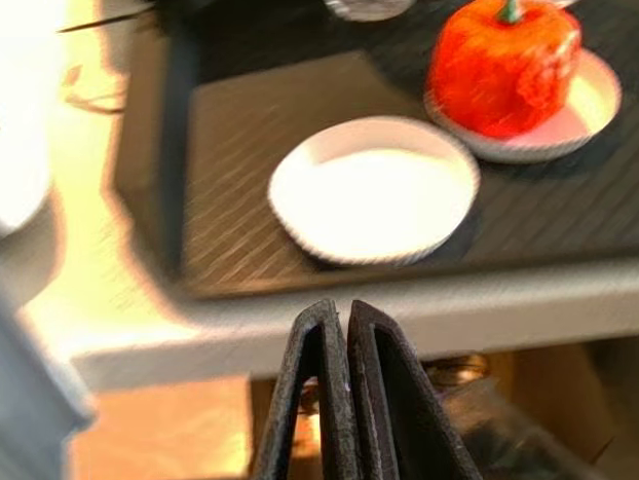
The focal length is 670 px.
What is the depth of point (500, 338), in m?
0.354
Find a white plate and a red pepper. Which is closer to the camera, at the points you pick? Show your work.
White plate: pixel (589, 93), depth ≈ 39.9 cm
Red pepper: pixel (502, 62), depth ≈ 35.9 cm
Compare the depths: 35.9 < 39.9
Closer: red pepper
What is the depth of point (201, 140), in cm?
43.5
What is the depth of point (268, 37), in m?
0.486
